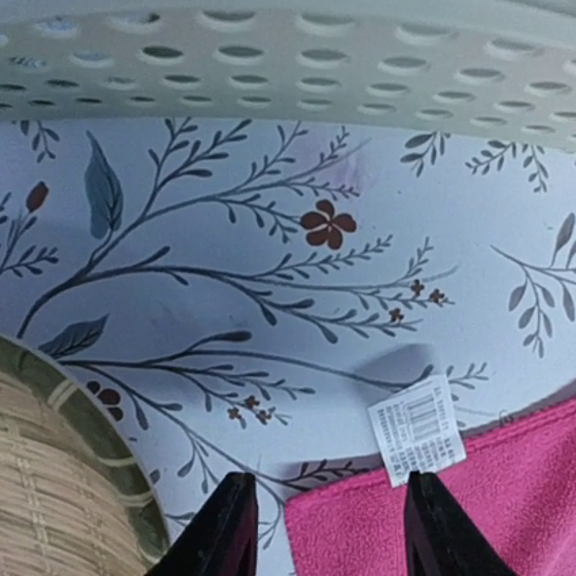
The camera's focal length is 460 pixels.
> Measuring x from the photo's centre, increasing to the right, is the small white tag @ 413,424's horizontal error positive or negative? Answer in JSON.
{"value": "positive"}
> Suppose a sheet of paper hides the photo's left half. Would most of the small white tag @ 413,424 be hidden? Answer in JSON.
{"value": "no"}
